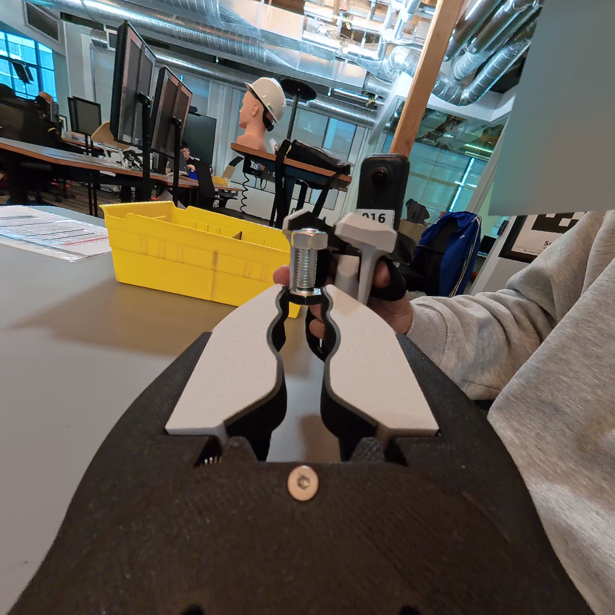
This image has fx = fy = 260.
Seen from the camera, which is farther off, the yellow divided bin at (199, 249) or the upright silver bolt at (307, 263)? Answer: yellow divided bin
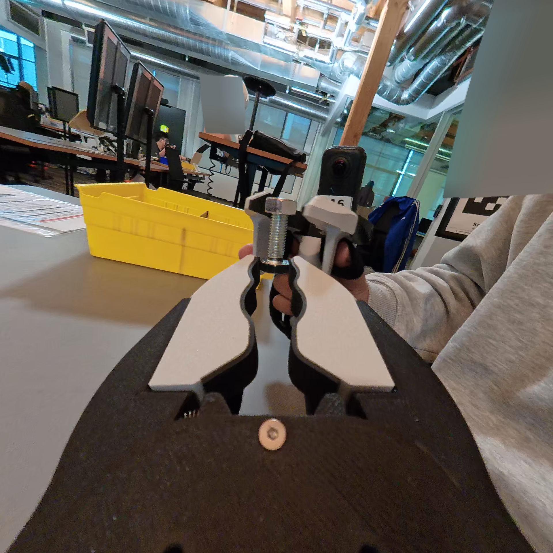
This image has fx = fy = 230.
Seen from the camera, which is farther off, the grey sleeve at (434, 299) or the silver hex bolt at (277, 230)? Answer: grey sleeve
